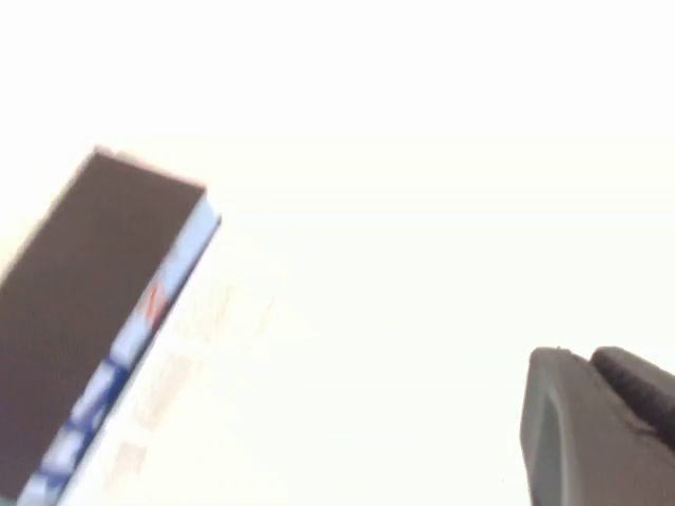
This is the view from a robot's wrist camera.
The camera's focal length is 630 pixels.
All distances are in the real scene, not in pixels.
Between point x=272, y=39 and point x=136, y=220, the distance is fifteen centimetres.
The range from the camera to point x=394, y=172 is thirty-five centimetres.
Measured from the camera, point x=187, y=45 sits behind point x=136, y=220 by nine centimetres.
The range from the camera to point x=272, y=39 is thirty-nine centimetres.
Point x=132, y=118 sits thirty-seven centimetres from the camera.
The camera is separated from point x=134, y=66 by thirty-eight centimetres.
